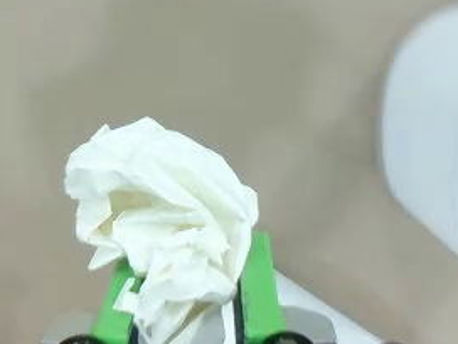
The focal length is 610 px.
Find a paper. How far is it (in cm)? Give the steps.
Position in the image: (162, 203)
Endpoints: (106, 127), (220, 304)
Size in pixels = sqrt((220 - 106)^2 + (304 - 127)^2) = 211 px
Real size: about 4.5 cm
Depth = focal length * real size / size in pixels = 610 * 4.5 / 211 = 13.0 cm
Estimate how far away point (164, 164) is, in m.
0.124
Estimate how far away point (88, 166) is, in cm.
12.3
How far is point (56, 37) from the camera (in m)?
0.301
